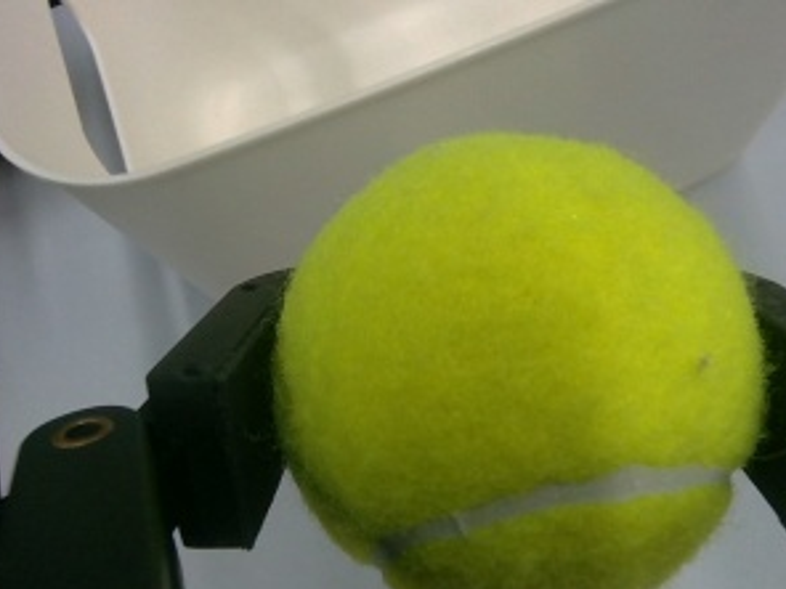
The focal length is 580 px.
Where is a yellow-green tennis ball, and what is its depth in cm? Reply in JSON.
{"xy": [519, 370], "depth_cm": 6.4}
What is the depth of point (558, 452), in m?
0.063
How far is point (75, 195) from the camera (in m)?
0.123
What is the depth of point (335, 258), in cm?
7.4
